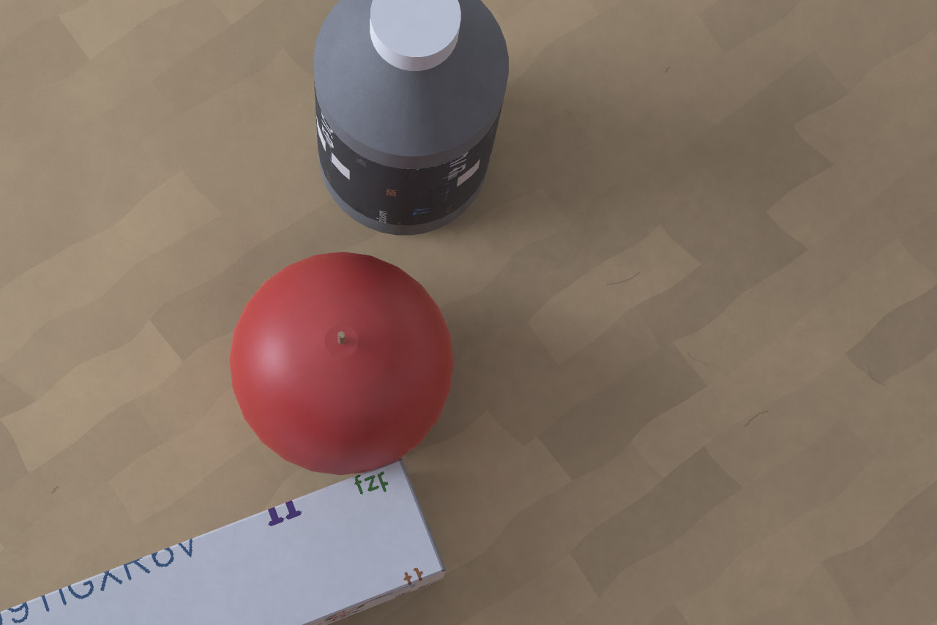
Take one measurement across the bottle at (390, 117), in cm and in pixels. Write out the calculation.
Actual span ≈ 6.6 cm
Endpoints: (316, 117), (499, 117)
Span in the image = 499 - 316 = 183 px
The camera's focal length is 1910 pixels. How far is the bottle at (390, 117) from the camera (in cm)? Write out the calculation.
Depth = focal length · actual span / span in the image = 1910 · 6.6 / 183 = 68.9 cm
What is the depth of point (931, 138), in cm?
79.1
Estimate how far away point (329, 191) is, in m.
0.768
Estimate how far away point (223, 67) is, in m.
0.780
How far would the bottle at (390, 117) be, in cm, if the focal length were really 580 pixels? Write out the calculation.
Depth = focal length · actual span / span in the image = 580 · 6.6 / 183 = 20.9 cm
